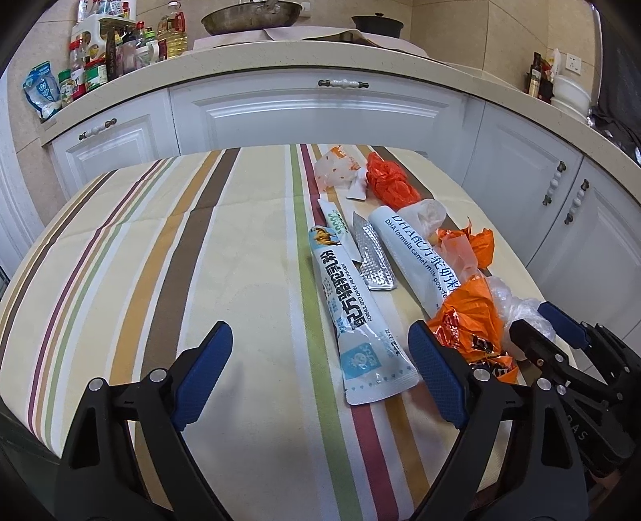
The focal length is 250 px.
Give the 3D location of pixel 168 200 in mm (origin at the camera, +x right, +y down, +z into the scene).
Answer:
(-214, -81, 291)

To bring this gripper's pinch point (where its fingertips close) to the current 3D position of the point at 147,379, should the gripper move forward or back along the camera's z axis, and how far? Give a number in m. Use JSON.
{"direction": "back", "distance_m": 0.068}

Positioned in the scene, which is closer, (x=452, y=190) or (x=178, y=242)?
(x=178, y=242)

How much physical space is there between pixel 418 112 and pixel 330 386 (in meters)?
0.689

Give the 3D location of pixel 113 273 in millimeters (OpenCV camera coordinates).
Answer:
(-222, 16, 194)

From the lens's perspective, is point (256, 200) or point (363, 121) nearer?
point (256, 200)

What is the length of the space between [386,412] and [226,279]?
0.529ft

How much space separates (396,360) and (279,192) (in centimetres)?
24.5

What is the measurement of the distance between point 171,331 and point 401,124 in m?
0.676

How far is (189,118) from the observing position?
1.428 feet

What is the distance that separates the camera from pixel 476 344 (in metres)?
0.119

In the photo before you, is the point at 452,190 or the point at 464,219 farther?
the point at 452,190

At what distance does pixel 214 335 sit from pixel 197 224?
19.3 cm

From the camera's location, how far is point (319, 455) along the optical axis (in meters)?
0.109

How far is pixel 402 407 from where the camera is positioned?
5.11 inches

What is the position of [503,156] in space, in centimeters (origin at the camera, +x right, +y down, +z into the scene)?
(49.9, -28.2, 50.2)

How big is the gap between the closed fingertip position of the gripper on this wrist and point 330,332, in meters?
0.043

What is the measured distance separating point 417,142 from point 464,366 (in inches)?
27.87

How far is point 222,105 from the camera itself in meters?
0.440

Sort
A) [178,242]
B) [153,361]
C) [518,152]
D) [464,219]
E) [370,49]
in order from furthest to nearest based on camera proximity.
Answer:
[518,152]
[370,49]
[464,219]
[178,242]
[153,361]

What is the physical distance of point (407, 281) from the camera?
20.4 cm

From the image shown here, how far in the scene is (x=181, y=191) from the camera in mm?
309

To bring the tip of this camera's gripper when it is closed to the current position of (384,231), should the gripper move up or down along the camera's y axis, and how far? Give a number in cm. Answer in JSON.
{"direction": "up", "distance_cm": 5.8}

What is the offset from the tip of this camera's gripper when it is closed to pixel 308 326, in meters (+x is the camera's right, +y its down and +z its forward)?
(-0.010, 0.013, 0.042)

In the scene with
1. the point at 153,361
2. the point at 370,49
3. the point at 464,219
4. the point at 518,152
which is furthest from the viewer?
the point at 518,152

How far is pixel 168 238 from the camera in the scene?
0.773 ft

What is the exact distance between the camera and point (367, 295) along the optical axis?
0.521 feet
